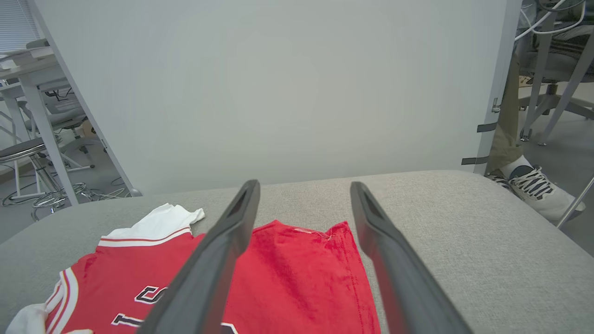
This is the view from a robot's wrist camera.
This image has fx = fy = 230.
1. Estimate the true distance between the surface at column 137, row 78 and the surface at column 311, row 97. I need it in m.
0.521
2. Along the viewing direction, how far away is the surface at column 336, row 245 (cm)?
30.3
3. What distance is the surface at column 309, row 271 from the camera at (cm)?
27.2
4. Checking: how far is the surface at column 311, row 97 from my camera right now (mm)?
602
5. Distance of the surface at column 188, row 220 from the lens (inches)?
15.8
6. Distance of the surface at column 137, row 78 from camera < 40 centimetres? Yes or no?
No
